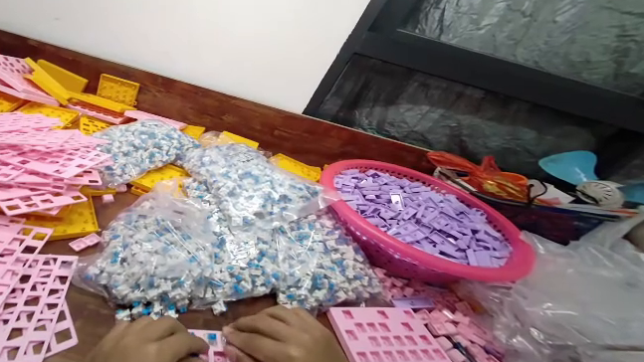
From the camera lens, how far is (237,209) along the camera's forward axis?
0.471 m

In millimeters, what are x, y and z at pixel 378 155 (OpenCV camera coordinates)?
(139, -93, 896)

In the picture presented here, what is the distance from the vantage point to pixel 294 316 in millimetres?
380

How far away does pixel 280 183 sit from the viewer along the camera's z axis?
537 mm

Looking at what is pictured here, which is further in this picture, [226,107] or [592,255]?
[226,107]

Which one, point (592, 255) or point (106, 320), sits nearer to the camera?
point (106, 320)

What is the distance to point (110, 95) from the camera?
680 mm

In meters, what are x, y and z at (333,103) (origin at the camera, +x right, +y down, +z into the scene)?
(0.040, -0.322, 1.008)

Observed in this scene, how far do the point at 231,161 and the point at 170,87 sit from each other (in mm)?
363

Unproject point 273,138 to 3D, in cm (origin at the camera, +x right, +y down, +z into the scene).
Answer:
(-11.9, -14.3, 80.1)

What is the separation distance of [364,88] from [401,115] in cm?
15.0

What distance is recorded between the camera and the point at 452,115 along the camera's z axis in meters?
0.963

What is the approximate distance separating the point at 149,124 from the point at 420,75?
2.404ft

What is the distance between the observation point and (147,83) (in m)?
0.667

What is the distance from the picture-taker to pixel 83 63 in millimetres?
605

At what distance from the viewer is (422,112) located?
0.960 metres

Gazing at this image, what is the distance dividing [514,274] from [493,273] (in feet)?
0.126

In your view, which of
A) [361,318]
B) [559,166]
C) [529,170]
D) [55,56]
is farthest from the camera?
[529,170]

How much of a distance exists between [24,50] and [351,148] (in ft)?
3.003

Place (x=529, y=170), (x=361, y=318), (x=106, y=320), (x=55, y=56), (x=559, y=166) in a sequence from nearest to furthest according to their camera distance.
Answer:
1. (x=106, y=320)
2. (x=361, y=318)
3. (x=55, y=56)
4. (x=559, y=166)
5. (x=529, y=170)

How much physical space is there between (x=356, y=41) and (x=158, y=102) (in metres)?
0.513

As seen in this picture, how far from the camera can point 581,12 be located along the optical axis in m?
0.802

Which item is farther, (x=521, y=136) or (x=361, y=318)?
(x=521, y=136)
